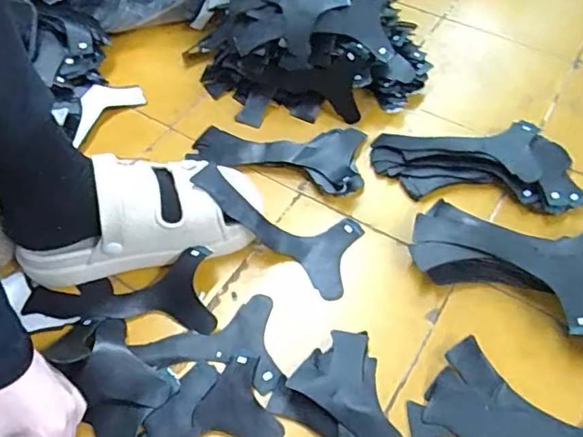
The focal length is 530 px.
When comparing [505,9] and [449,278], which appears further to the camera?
[505,9]

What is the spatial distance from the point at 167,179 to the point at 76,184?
0.094m

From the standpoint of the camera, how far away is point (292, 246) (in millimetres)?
568

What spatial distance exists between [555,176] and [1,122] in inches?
21.72

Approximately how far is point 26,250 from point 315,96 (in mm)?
372

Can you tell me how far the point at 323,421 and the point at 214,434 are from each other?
9.5cm

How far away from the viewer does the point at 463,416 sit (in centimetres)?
46.2

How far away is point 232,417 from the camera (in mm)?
474

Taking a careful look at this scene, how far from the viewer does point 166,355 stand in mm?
514

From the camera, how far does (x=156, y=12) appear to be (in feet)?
2.414

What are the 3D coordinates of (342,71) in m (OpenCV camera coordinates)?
(0.061, -0.176, 0.639)

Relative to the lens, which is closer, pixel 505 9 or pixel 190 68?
pixel 190 68

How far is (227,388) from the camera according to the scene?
491 millimetres

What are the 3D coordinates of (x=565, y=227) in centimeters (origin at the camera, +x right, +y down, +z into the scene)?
(29.8, 1.0, 57.3)

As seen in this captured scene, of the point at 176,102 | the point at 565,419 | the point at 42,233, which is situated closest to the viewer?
the point at 565,419

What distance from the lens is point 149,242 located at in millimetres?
533

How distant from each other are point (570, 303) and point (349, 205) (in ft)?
0.806

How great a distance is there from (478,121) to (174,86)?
1.345ft

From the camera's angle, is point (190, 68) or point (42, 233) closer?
point (42, 233)

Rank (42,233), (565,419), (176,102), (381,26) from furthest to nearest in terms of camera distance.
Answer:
(176,102) > (381,26) > (42,233) > (565,419)

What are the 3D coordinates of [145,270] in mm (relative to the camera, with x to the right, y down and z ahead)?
(-154, 55, 569)

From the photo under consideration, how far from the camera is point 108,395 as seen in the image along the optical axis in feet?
1.606

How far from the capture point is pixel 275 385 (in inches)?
19.34
